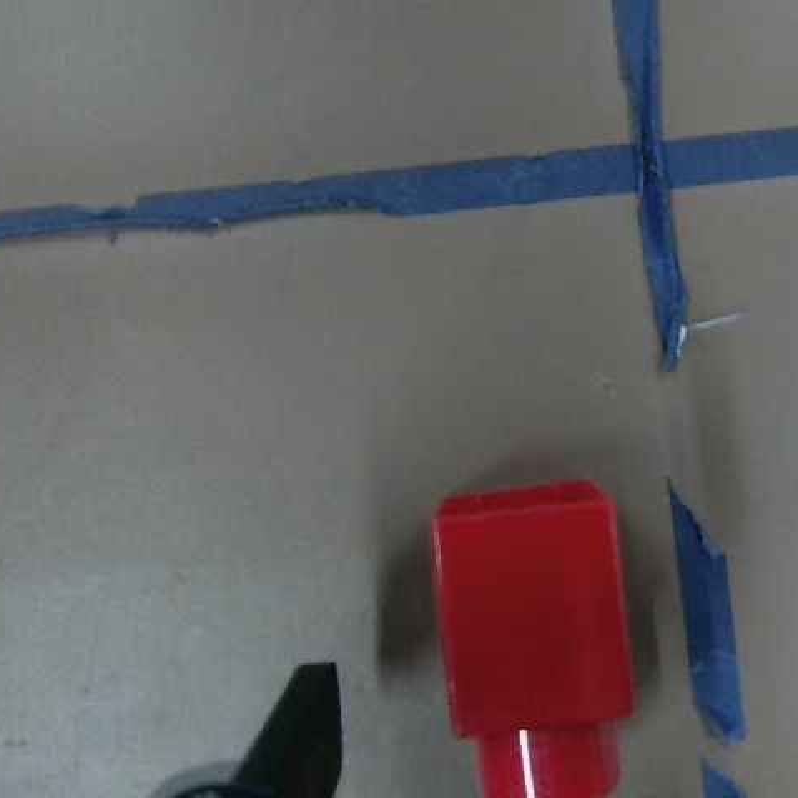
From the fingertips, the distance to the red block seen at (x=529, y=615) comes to 1.5 inches.
